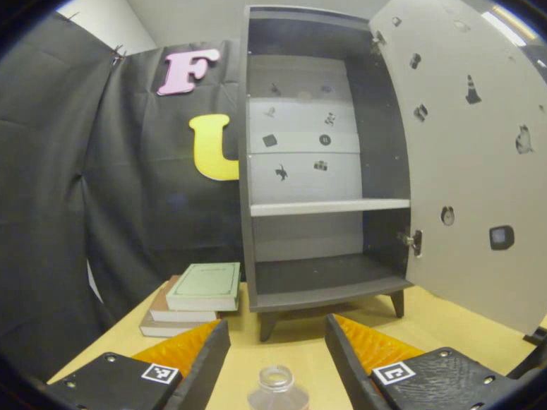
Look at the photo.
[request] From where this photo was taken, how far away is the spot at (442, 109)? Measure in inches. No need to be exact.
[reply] About 12 inches.
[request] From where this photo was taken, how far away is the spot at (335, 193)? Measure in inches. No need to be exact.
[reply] About 28 inches.
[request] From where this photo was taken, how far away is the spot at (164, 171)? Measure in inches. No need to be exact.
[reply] About 32 inches.
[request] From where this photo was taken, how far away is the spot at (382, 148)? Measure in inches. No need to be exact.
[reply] About 22 inches.
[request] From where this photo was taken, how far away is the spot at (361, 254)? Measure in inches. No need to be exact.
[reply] About 27 inches.
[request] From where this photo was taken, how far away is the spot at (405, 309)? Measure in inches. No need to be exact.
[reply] About 20 inches.
